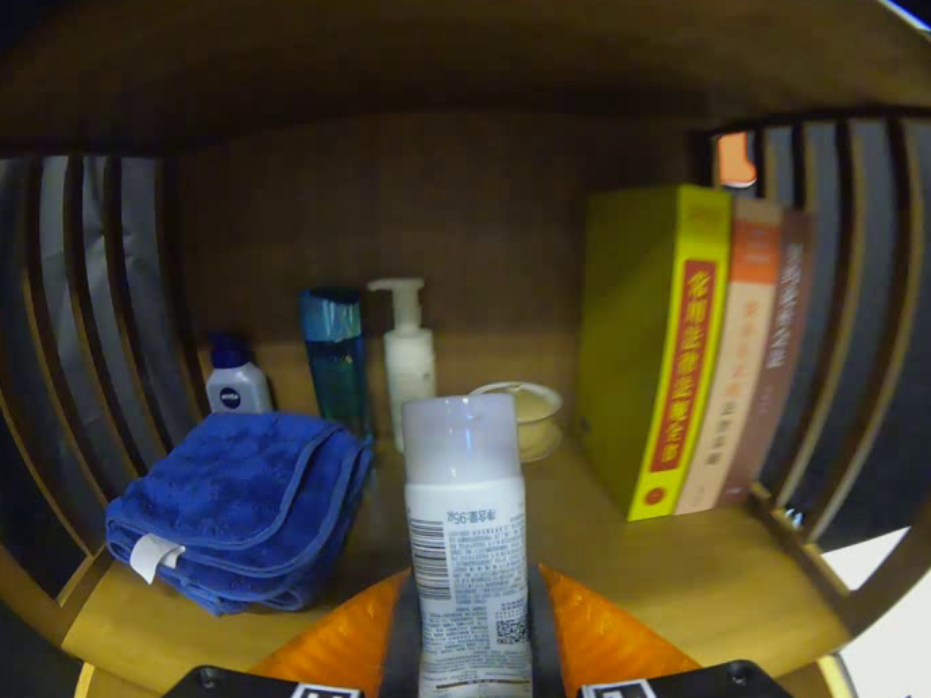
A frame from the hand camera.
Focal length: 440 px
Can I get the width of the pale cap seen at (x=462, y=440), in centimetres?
3.0 cm wide.
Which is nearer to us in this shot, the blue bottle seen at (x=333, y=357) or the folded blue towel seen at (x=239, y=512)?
It looks like the folded blue towel is nearer.
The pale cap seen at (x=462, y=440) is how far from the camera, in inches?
Approximately 4.3 in.
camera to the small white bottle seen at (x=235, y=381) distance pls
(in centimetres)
Maybe 40.6 cm.
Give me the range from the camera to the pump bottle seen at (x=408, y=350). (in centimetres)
42.0 cm, roughly.
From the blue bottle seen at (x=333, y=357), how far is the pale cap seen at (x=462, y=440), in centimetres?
I'd say 32.3 cm.
